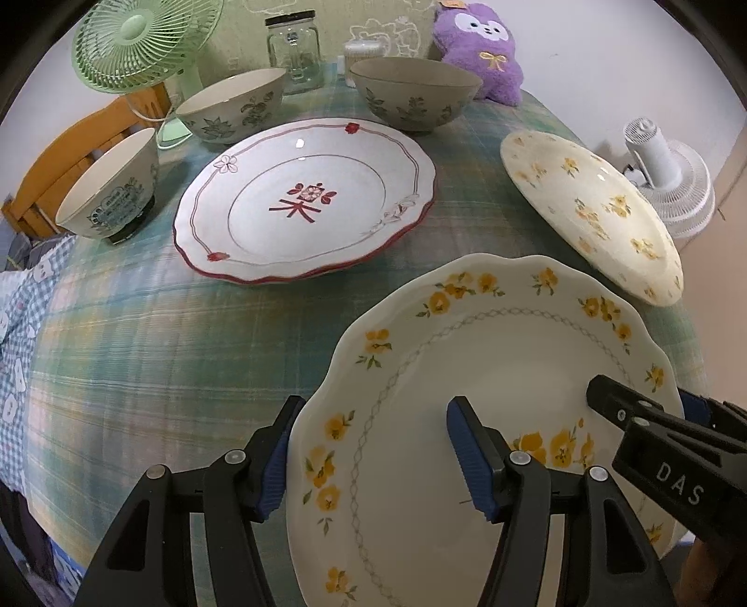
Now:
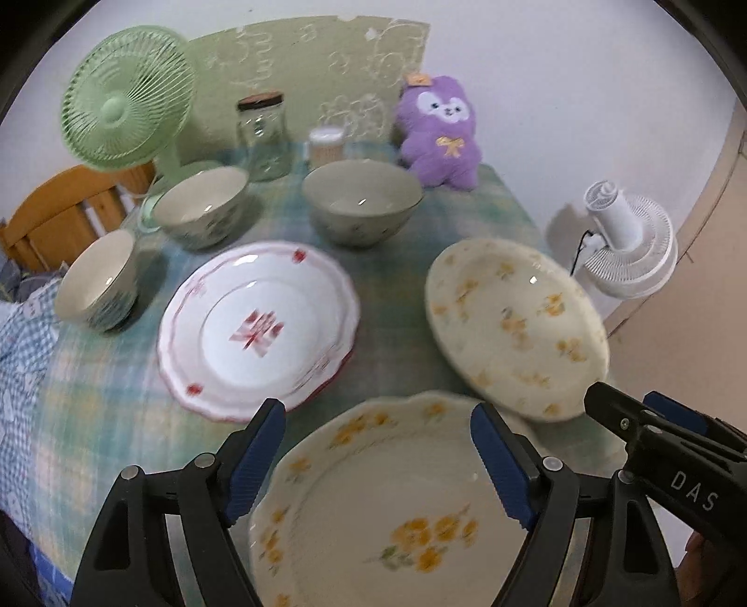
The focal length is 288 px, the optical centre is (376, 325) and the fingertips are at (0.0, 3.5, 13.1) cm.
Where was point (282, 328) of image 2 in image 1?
[335, 195]
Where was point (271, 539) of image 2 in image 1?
[322, 469]
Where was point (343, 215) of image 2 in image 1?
[402, 82]
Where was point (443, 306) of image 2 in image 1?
[524, 173]
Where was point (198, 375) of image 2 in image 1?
[226, 244]
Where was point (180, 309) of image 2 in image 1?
[206, 186]
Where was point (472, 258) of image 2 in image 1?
[538, 144]
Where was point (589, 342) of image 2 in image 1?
[661, 244]
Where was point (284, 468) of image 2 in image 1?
[354, 339]
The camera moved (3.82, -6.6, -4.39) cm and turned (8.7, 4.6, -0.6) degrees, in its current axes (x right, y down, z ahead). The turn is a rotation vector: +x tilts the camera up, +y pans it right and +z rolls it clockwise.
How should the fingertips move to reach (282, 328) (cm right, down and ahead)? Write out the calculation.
In image 1: (335, 195)
Lens distortion: too large to triangulate
Depth by eye ≈ 24.1 cm
Right of the camera ≈ -8.2 cm
Down from the camera ≈ 0.2 cm
Offset = (right, down, depth) − fingertips = (-8.2, 0.2, 24.1) − (0.0, 3.5, 13.1) = (-8.2, -3.3, 11.0) cm
Between the fingers? no
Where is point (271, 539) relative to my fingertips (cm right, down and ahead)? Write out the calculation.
In image 1: (322, 469)
Lens distortion: too large to triangulate
Depth by eye ≈ 12.3 cm
Right of the camera ≈ -6.1 cm
Down from the camera ≈ 12.3 cm
Offset = (right, down, depth) − fingertips = (-6.1, 12.3, 12.3) − (0.0, 3.5, 13.1) = (-6.1, 8.8, -0.8) cm
Between the fingers? no
